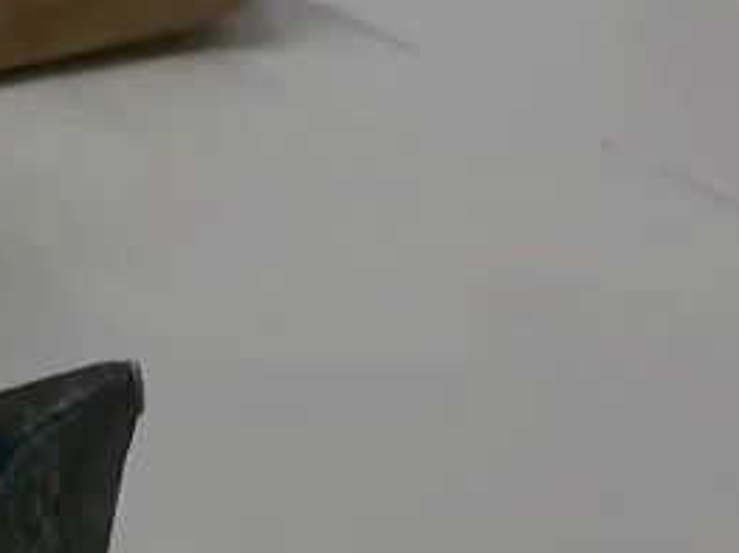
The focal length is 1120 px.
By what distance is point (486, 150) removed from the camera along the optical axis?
370mm

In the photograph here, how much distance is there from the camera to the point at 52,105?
39.5 cm

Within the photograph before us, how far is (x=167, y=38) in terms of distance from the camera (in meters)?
0.45

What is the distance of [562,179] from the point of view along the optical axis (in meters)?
0.35

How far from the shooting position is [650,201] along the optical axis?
343 mm

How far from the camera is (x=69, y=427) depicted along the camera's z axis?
3.39 inches

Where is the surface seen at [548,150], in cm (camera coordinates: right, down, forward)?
(6.0, -4.2, 37.0)

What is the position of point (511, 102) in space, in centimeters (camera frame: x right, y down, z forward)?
(5.2, -6.3, 40.3)

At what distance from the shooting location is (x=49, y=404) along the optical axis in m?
0.09

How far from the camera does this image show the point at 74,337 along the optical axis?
0.28 m

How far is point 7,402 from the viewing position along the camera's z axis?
86mm
